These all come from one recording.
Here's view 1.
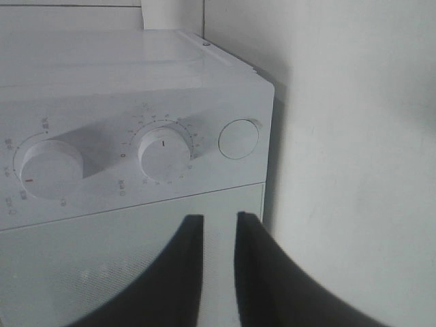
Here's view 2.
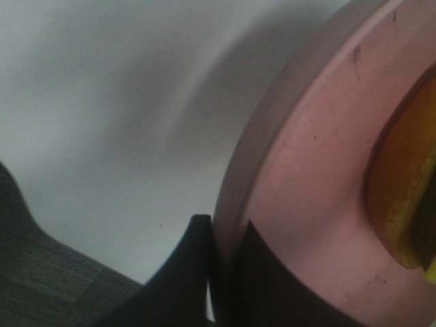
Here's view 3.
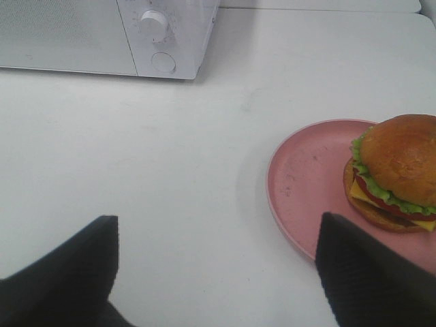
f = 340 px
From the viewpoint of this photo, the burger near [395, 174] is 0.303 meters away.
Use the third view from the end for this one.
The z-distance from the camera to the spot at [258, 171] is 0.298 meters.
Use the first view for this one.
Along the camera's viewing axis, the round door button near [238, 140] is 0.277 meters out.
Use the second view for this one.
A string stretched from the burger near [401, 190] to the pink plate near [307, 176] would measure 0.036 meters.
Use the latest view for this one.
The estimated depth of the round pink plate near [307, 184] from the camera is 0.404 meters.
